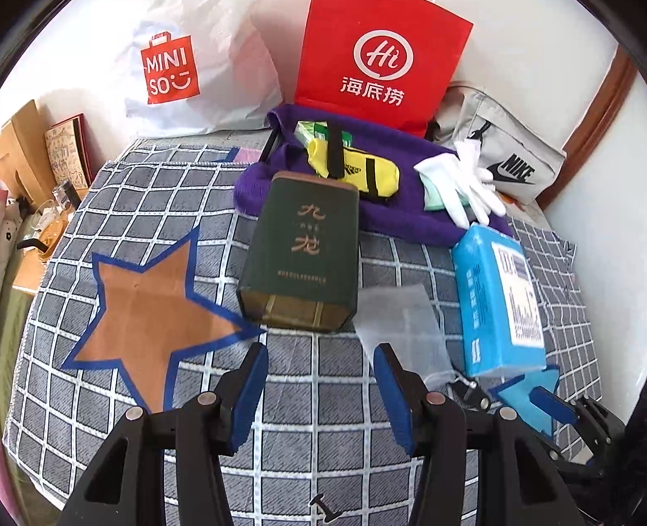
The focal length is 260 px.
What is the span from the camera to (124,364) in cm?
15.2

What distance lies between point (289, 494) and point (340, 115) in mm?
467

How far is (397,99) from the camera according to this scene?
33.1 centimetres

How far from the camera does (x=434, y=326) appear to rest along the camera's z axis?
0.229m

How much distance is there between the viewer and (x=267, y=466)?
140 mm

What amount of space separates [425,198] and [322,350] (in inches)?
9.53

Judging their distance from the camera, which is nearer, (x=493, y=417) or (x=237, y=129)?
(x=493, y=417)

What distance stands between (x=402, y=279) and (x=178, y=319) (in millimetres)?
215

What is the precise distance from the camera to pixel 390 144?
383mm

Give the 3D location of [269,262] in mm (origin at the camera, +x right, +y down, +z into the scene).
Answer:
(-35, -1, 165)

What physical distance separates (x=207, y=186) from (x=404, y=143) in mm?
311

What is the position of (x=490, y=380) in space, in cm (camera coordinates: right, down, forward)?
(18.1, 12.2, 21.1)

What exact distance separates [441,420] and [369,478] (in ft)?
0.497

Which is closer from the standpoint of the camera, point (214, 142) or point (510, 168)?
point (214, 142)

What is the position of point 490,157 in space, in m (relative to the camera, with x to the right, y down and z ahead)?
(0.306, -0.202, 0.371)

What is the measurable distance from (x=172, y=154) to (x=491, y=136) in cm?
52.0

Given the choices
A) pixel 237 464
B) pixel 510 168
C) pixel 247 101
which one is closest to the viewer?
pixel 237 464

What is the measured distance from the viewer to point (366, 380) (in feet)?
0.632

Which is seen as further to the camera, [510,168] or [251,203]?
[510,168]

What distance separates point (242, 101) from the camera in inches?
11.44

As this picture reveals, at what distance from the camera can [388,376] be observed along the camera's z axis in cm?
9.1

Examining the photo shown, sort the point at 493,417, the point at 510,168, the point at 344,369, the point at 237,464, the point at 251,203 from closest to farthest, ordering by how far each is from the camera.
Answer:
the point at 493,417
the point at 237,464
the point at 344,369
the point at 251,203
the point at 510,168

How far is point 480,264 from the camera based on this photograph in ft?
0.740
